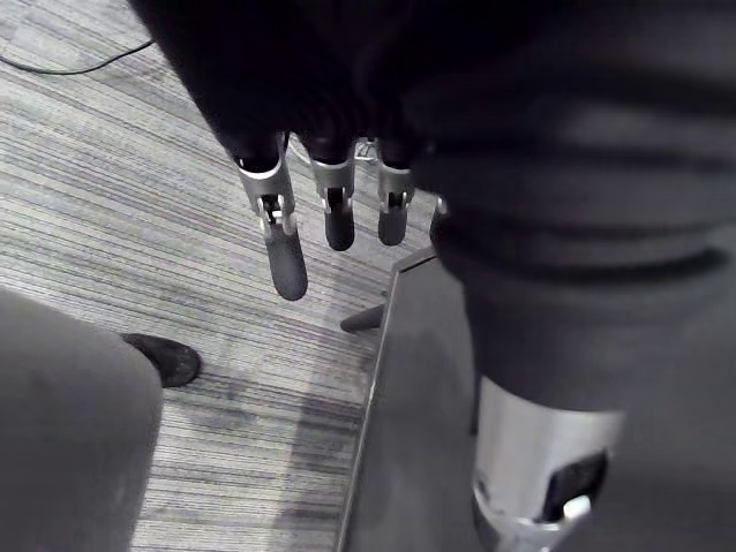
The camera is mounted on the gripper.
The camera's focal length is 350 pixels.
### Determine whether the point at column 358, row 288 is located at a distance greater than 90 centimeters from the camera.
no

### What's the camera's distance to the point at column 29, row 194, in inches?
Depth: 19 inches.

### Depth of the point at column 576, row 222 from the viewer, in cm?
The point at column 576, row 222 sits about 5 centimeters away.

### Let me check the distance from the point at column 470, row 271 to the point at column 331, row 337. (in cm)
Around 58 centimeters.

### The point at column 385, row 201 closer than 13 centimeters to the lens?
no

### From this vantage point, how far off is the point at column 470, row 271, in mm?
Its depth is about 66 millimeters.

